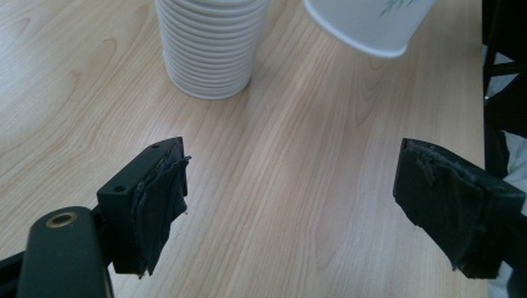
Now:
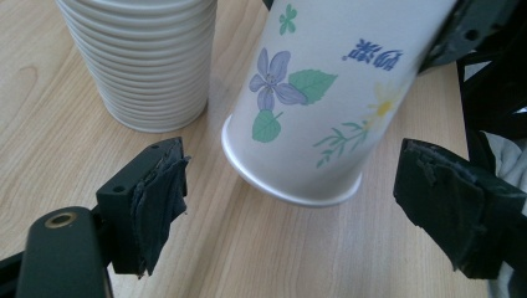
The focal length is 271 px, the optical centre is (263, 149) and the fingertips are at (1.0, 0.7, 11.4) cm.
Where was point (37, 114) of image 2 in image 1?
[116, 77]
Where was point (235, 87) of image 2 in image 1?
[274, 69]
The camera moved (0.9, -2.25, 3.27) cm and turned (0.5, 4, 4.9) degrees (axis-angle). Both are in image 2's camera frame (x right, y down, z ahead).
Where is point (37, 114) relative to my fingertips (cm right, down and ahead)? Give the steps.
In image 1: (116, 77)
Lens distortion: small
Corrected for the turn = (116, 77) rotated by (-0.5, -4, -4.9) degrees = (85, 91)
Shift in x = 85 - 37 = 48 px
Pixels from centre = 85 - 263 = -178 px
Depth = (focal length * move right - pixels from centre * move ahead) / shift = (271 * 0.9 - (-178) * 3.27) / 48 = (243.9 - (-582.06)) / 48 = 825.96 / 48 = 17.2 cm
Right of the camera: about -14.5 cm
Down from the camera: about -2.2 cm
From the fingertips = (right, down, depth) - fingertips = (-14.5, -2.2, 17.2) - (1.0, 0.7, 11.4) = (-15.5, -2.9, 5.8) cm
Between the fingers? no
